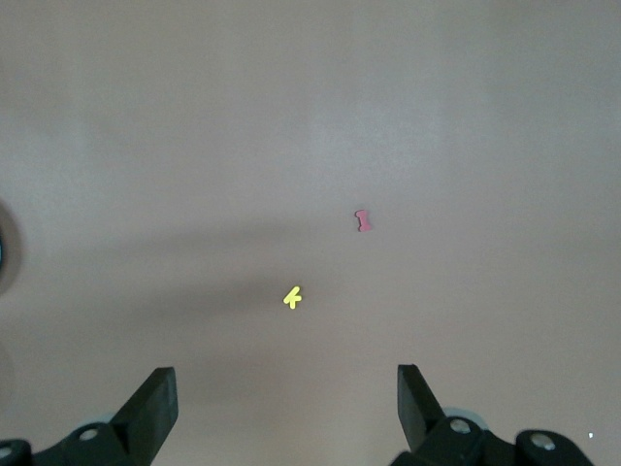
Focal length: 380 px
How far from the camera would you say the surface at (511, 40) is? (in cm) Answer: 55 cm
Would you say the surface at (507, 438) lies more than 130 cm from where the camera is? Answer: no
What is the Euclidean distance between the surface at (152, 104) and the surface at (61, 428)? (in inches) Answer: 22 in
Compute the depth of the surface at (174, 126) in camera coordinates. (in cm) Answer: 56 cm
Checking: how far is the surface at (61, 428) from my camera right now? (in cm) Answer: 63 cm
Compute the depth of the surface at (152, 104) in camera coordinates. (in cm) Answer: 56 cm
